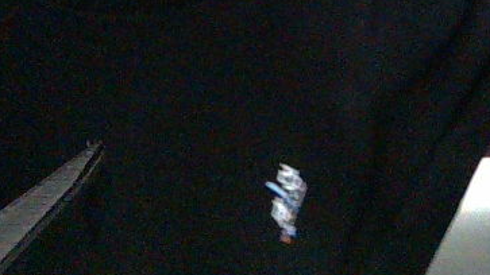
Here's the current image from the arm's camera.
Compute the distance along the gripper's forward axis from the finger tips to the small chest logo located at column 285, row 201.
Roughly 13.0 centimeters.
